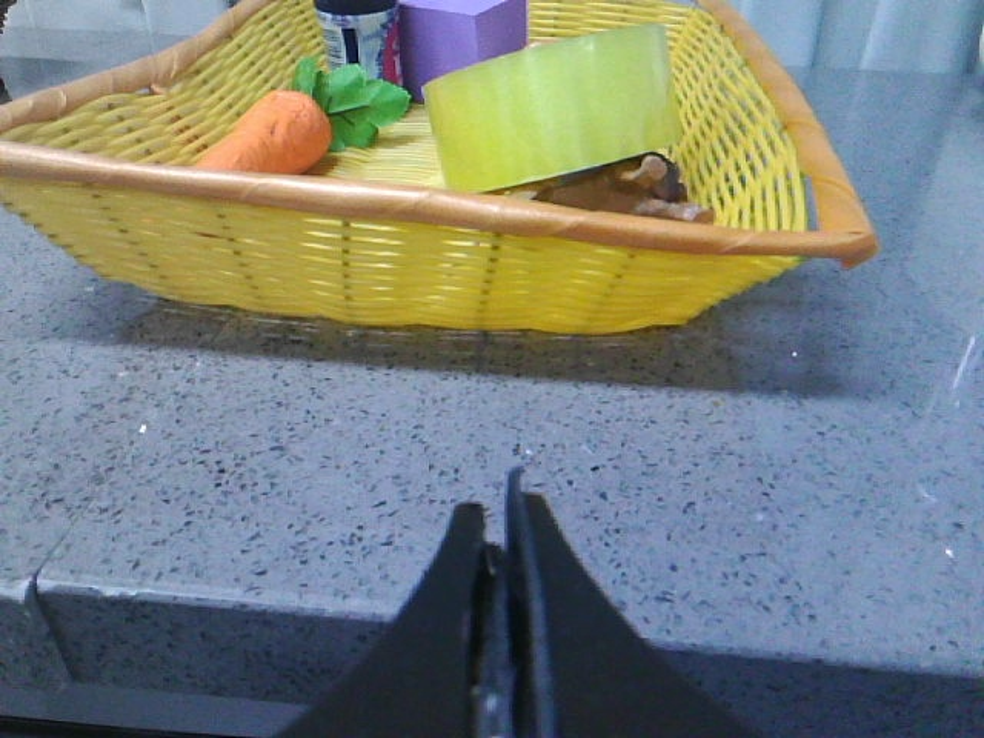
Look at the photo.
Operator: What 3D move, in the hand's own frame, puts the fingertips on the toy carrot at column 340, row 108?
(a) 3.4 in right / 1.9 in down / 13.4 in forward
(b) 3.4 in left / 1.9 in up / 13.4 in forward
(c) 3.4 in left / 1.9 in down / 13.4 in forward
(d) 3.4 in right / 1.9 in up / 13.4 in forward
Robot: b
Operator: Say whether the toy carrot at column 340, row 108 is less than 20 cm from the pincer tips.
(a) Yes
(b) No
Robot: b
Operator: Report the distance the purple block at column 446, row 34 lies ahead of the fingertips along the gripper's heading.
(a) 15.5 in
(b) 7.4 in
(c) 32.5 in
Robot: a
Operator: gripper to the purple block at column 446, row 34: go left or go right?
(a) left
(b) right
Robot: a
